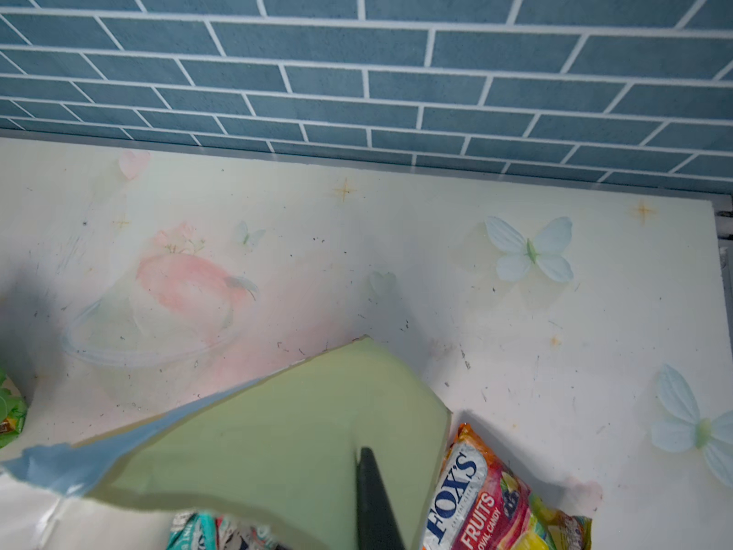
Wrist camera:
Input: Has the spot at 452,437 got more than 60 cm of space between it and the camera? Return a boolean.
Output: false
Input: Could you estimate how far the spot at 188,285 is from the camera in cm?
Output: 40.9 cm
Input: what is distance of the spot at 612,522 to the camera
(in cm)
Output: 32.4 cm
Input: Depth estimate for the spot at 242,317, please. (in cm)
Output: 39.4 cm
